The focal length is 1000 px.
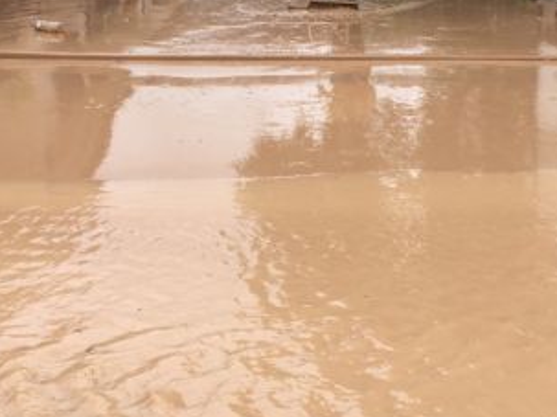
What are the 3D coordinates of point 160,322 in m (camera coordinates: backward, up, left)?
(-3.93, -0.43, 0.45)

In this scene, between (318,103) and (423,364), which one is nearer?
(423,364)

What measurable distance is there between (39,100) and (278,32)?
3.19 meters

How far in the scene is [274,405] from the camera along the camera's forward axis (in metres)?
3.36

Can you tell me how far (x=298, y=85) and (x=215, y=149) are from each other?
6.01 feet

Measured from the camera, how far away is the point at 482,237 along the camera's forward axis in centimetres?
471

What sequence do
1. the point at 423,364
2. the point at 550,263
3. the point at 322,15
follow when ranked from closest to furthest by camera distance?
the point at 423,364 < the point at 550,263 < the point at 322,15

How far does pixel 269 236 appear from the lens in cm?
479

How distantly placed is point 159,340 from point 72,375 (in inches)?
14.3

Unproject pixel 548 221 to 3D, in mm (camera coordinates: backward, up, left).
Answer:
(-4901, -64, -1334)

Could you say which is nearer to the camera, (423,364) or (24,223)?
(423,364)

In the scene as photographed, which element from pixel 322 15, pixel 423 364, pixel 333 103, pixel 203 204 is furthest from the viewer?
pixel 322 15

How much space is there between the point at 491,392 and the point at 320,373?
589mm

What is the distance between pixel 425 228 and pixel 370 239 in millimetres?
310

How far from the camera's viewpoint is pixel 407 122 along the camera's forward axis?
22.0 ft

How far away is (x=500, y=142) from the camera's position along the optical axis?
6238 millimetres

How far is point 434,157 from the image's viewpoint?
234 inches

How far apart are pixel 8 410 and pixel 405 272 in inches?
69.1

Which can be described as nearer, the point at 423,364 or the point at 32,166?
the point at 423,364

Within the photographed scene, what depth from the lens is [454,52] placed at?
8821 millimetres

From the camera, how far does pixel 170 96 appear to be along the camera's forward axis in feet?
24.8

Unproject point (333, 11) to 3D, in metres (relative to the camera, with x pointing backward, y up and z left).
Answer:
(-11.32, 2.25, -0.63)

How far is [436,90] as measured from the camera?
24.7 ft
